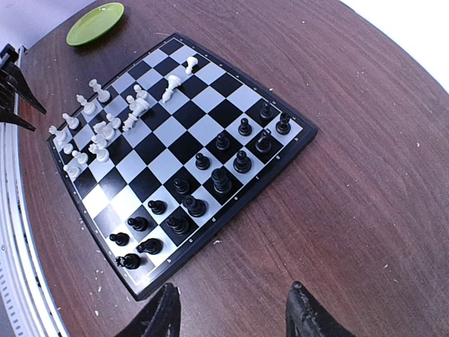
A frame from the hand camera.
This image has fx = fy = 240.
Comparing distances from the fingertips to the white pawn at pixel x=89, y=105 and to the board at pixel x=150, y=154, the shorter one belongs to the board.
The remaining forward travel before the fingers are even with the black chessmen at pixel x=242, y=163 is 15.6 cm.
To line the gripper up with the tiny turned white chessmen at pixel x=72, y=122, it needs to move 23.0 cm left.
Along the tool axis, the tiny turned white chessmen at pixel x=72, y=122 sits beyond the tool tip by 23.1 cm.
As shown by the wrist cam, the gripper reaches the tiny turned white chessmen at pixel x=72, y=122 in aim by moving up.
The lateral shift required before the jaws line up with the black chessmen at pixel x=242, y=163 is 1.2 cm right.
